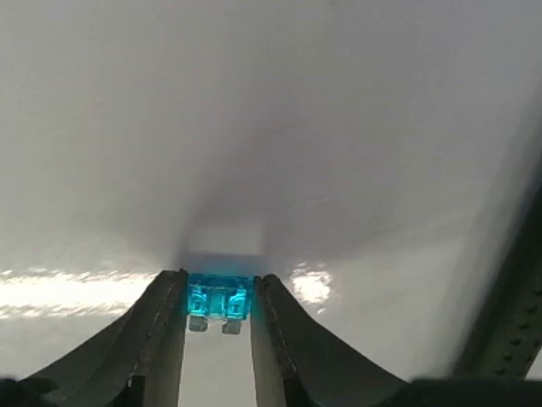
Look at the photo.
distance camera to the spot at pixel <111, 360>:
8 centimetres.
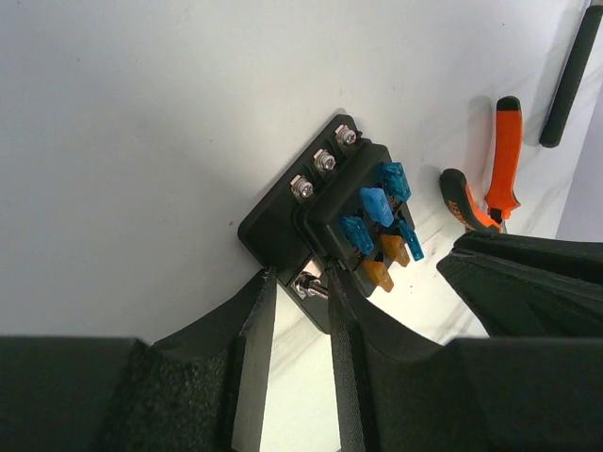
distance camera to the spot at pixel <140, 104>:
10 centimetres.
